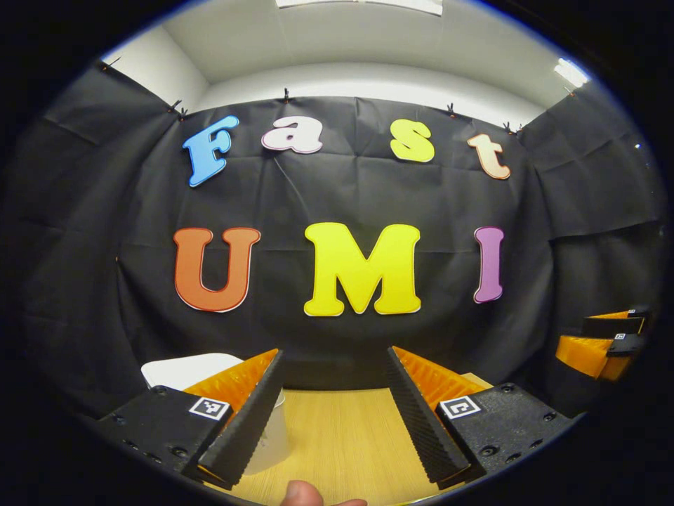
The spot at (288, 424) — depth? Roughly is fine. 405 mm.
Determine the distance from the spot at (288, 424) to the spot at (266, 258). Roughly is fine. It's about 525 mm.
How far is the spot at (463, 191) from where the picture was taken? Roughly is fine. Somewhere near 668 mm.
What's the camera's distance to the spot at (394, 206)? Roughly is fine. The spot at (394, 206) sits about 643 mm away.
